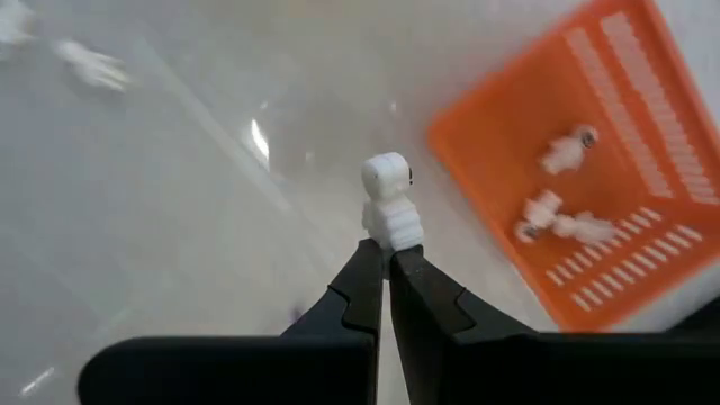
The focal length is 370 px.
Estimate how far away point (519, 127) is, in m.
0.22
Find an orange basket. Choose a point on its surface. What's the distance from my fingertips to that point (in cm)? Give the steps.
Where the fingertips would meet: at (392, 264), depth ≈ 10.9 cm
Orange basket: at (601, 77), depth ≈ 20.4 cm
Forward = object depth - fingertip depth = 20.4 - 10.9 = 9.5 cm
Right of the fingertips ≈ 12.6 cm
Down from the fingertips ≈ -8.8 cm
Straight-line distance = √(forward² + right² + down²) = √(9.5² + 12.6² + (-8.8)²) = 18.1 cm
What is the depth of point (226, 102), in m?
0.21
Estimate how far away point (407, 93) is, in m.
0.22
